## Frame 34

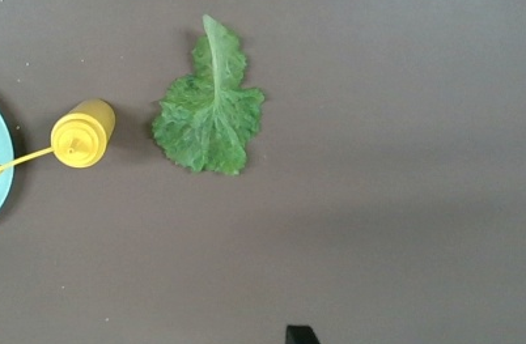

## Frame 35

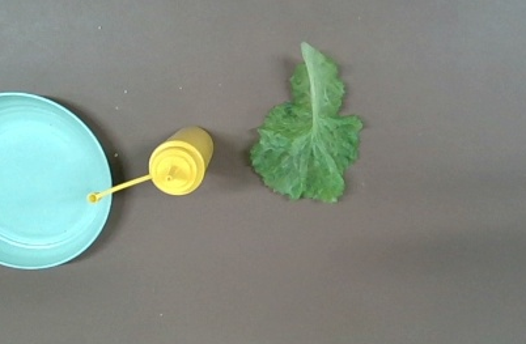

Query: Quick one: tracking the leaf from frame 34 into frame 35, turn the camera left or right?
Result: right
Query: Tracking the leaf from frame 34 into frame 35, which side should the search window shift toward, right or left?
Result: right
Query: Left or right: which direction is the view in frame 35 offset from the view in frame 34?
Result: left
